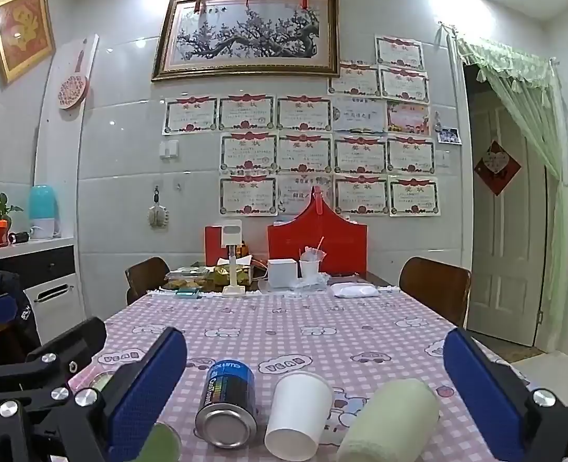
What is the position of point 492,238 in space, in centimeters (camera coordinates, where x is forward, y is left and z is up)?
(207.2, -156.6, -5.0)

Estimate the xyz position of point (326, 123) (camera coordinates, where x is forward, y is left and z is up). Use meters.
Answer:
(1.477, -0.197, 0.514)

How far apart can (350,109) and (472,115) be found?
54.84 inches

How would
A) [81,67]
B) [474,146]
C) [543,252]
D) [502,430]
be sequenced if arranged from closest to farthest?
[502,430]
[81,67]
[543,252]
[474,146]

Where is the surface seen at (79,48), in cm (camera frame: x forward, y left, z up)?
(138.0, 122.2, 106.0)

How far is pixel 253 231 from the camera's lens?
4.913ft

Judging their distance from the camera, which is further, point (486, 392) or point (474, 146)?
point (474, 146)

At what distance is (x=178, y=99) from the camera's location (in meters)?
1.458

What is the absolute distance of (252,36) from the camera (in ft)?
4.697

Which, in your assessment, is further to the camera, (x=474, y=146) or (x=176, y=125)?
(x=474, y=146)

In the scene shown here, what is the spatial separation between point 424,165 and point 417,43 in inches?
28.00

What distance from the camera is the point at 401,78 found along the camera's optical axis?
1467 millimetres

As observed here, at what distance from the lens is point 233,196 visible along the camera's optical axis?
1.488 meters

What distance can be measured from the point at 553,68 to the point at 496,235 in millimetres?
1355

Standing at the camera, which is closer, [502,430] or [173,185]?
[502,430]

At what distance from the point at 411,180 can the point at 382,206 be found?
0.661 ft

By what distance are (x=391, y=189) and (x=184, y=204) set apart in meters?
0.999

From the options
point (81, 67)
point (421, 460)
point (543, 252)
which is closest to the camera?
point (421, 460)

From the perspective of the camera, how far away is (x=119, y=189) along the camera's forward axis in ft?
4.838

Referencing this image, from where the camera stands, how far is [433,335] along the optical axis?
581 millimetres

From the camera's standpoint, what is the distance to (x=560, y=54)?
1.340 metres

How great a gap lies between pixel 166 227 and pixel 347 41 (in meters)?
1.310

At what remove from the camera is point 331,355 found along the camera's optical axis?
53.6 centimetres
